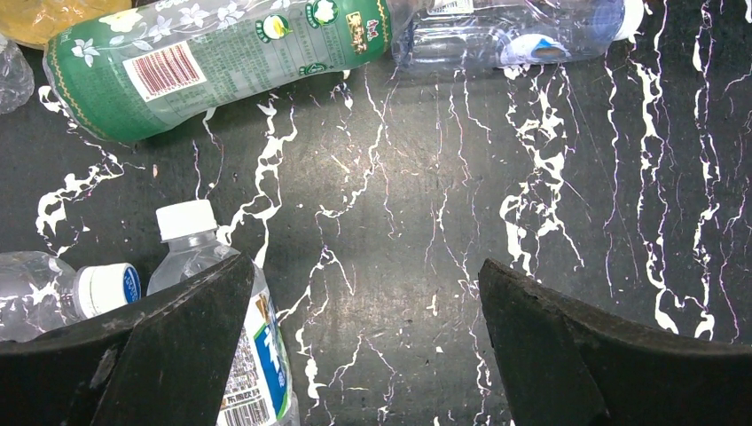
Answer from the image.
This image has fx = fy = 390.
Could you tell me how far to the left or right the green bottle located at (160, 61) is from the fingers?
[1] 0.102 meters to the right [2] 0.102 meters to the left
[2]

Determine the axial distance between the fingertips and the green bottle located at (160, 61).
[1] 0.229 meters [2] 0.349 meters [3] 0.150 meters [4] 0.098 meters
[4]

